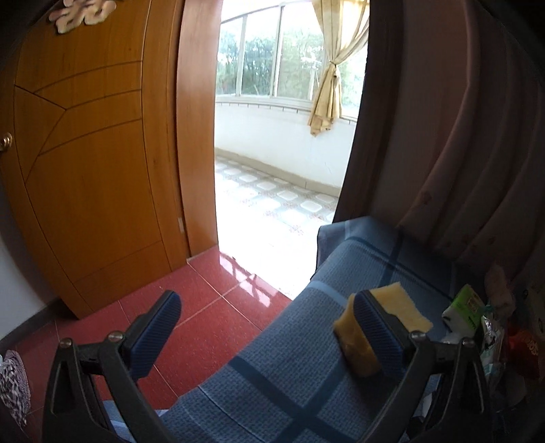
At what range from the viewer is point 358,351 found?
118mm

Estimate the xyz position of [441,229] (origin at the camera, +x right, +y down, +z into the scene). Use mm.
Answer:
(263, -7, 232)

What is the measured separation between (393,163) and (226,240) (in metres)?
1.25

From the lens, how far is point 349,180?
353 mm

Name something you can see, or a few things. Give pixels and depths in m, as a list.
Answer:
- yellow sponge [403,306]: 0.130 m
- blue checked cloth [290,375]: 0.121 m

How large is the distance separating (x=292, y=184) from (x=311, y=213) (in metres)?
0.62

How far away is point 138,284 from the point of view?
94.4 centimetres

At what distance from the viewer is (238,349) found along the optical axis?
2.630ft

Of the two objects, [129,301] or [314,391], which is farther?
[129,301]

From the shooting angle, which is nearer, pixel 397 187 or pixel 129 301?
pixel 397 187

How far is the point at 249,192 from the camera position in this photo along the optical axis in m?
2.05

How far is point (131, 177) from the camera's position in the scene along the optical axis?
68.3 centimetres

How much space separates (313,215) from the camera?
1.81 metres

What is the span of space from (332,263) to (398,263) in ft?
0.31

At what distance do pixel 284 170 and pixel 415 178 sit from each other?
7.365 ft

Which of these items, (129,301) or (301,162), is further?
(301,162)

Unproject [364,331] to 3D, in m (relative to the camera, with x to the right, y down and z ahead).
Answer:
(0.050, 0.050, 0.089)

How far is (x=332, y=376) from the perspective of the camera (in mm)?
121
